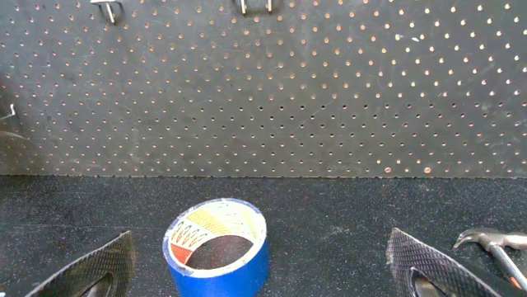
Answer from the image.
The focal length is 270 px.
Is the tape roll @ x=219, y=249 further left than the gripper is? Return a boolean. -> true
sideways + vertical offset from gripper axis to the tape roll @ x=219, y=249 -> left 4.8 cm, down 15.4 cm
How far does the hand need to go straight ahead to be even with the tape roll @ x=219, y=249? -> 12.9 cm
